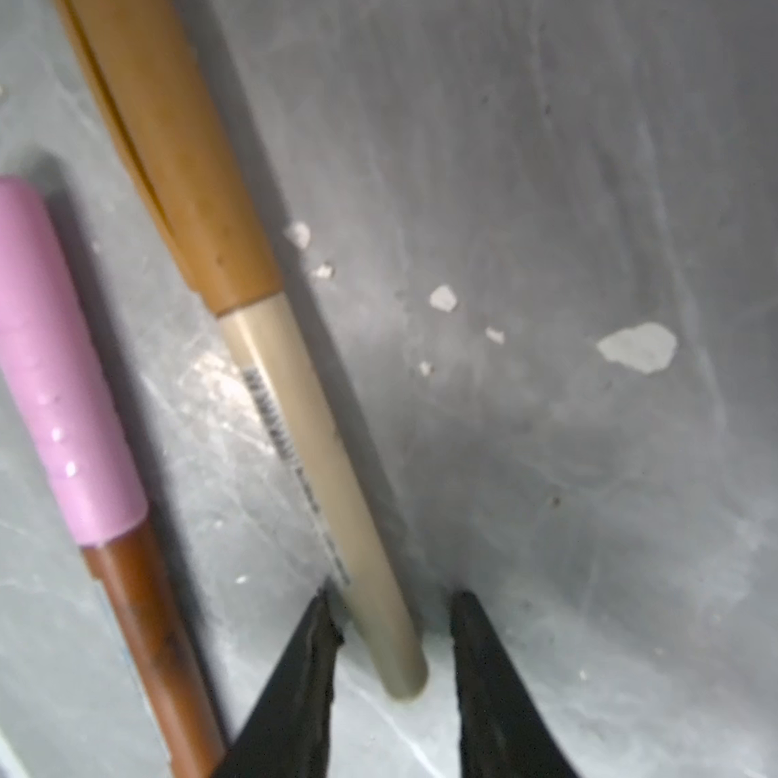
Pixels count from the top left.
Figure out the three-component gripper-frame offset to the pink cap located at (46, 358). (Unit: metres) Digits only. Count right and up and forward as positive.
[-0.055, 0.054, 0.006]

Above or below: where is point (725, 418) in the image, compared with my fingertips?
above

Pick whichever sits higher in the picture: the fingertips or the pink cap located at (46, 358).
the pink cap located at (46, 358)

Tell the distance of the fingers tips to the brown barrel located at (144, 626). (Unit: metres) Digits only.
0.046

